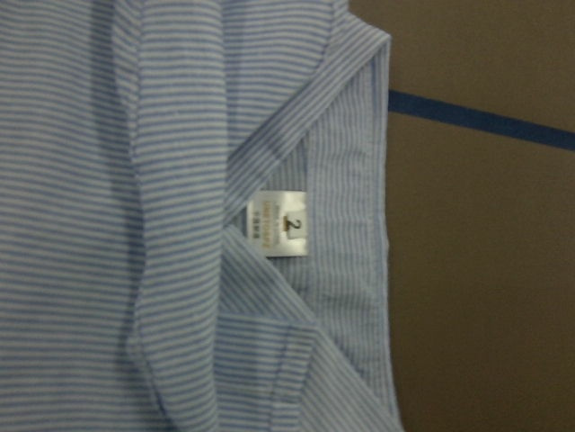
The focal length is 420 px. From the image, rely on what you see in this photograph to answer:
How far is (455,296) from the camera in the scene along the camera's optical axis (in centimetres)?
18.8

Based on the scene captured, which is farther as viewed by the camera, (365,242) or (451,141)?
(451,141)

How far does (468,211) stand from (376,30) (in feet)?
0.30

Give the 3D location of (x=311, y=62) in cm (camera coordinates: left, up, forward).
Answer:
(-0.9, 5.8, 15.9)

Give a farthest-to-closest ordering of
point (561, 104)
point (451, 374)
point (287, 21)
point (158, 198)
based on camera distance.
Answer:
point (561, 104), point (451, 374), point (287, 21), point (158, 198)

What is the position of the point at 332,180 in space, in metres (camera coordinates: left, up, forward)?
(-0.018, 0.014, 0.171)

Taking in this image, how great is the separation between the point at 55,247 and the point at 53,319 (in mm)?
23

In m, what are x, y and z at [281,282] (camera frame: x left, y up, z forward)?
(0.003, -0.025, 0.153)

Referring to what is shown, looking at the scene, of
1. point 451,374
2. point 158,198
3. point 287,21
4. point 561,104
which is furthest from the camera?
point 561,104

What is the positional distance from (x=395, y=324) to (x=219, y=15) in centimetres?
13.9

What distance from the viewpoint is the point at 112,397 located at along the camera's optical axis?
137mm

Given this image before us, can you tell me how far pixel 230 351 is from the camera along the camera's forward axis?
0.15 metres

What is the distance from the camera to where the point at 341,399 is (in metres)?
0.15

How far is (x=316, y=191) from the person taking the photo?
169mm

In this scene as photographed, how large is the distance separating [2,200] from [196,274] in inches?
2.54

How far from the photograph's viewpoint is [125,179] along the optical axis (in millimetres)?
144

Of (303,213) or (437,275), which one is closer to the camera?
(303,213)

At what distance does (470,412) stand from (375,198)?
0.348 ft

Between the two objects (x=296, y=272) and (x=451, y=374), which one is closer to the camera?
(x=296, y=272)

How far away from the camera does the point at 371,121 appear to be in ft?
0.58

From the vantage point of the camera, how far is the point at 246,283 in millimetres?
150

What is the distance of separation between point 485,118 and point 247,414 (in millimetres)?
170

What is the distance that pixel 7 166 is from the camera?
0.13 m
